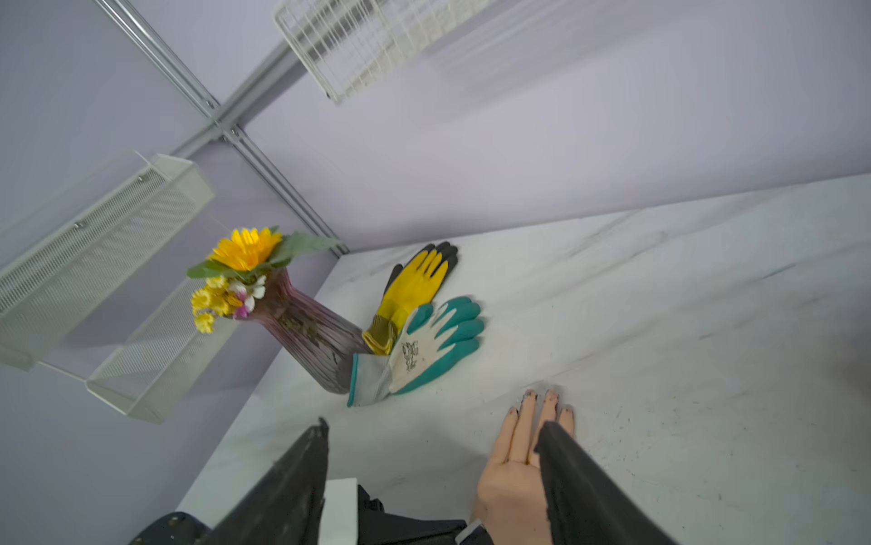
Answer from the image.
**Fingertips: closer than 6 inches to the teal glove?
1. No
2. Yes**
1

